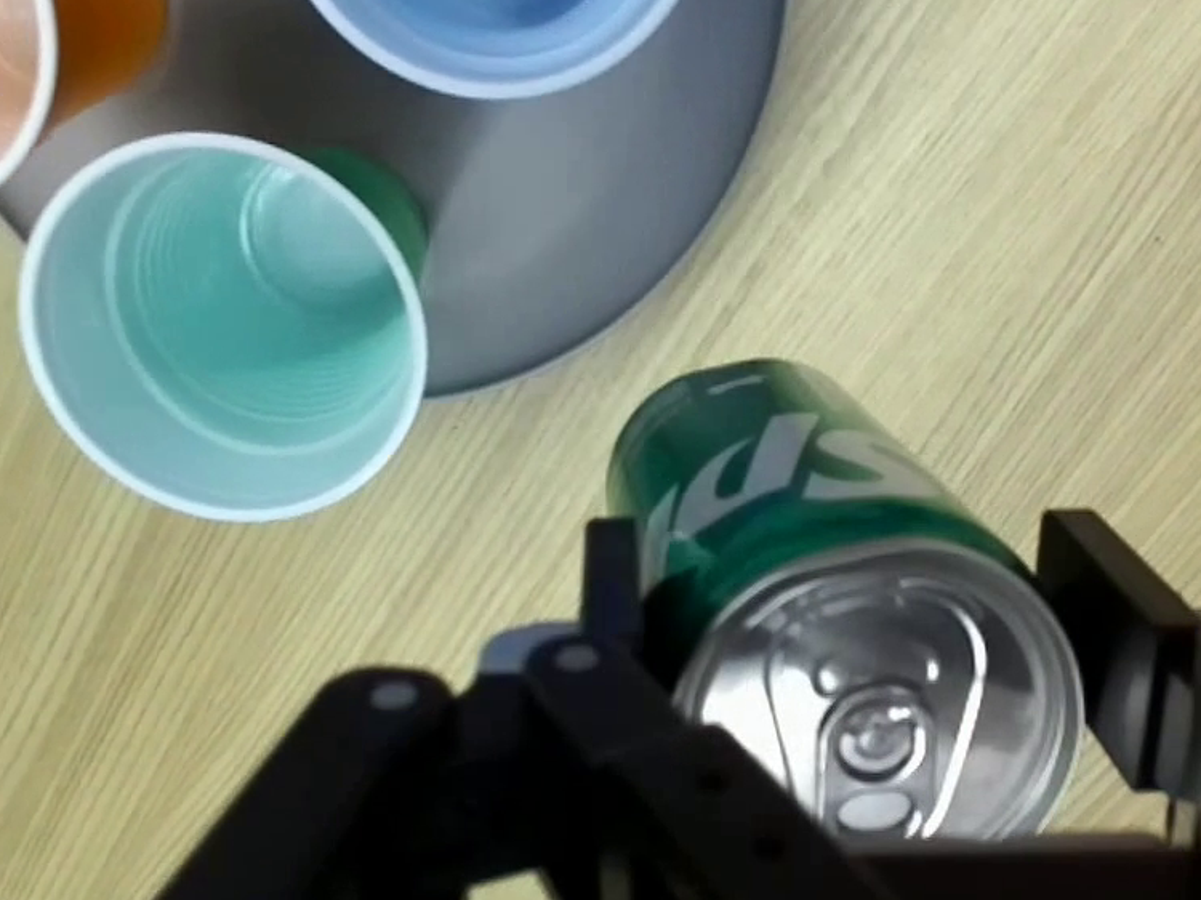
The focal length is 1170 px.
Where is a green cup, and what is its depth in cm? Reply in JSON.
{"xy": [226, 322], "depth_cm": 33.0}
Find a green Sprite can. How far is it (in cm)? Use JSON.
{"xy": [787, 490], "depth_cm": 16.4}
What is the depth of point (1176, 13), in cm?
36.2
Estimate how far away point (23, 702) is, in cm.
45.1
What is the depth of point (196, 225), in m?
0.314
